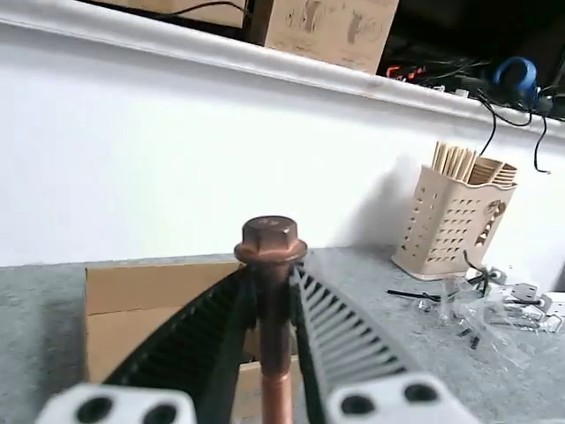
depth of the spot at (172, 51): 41.1 centimeters.
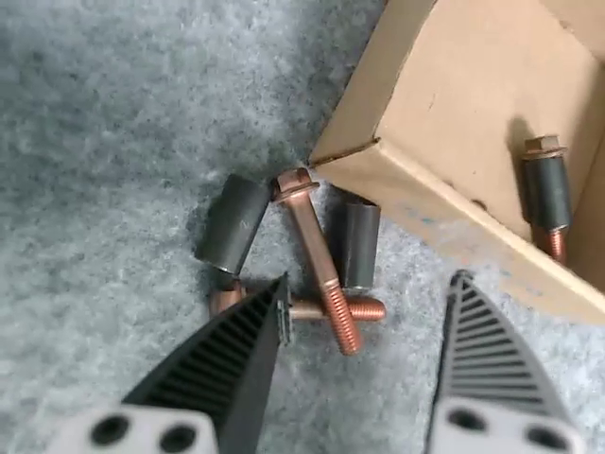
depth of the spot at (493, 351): 8.8 centimeters.
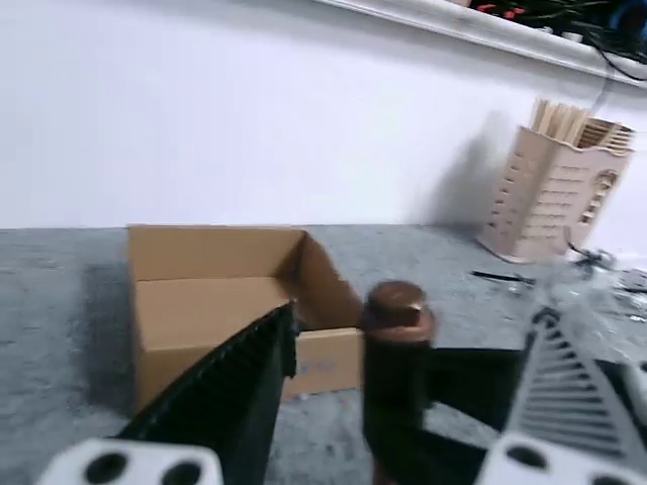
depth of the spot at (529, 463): 6.6 centimeters.
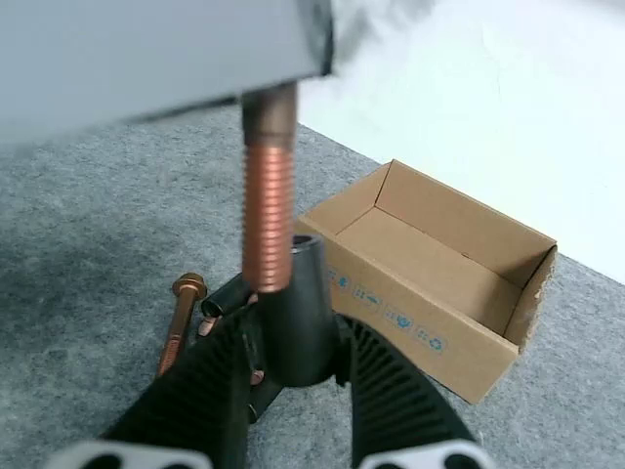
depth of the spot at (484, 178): 45.3 centimeters.
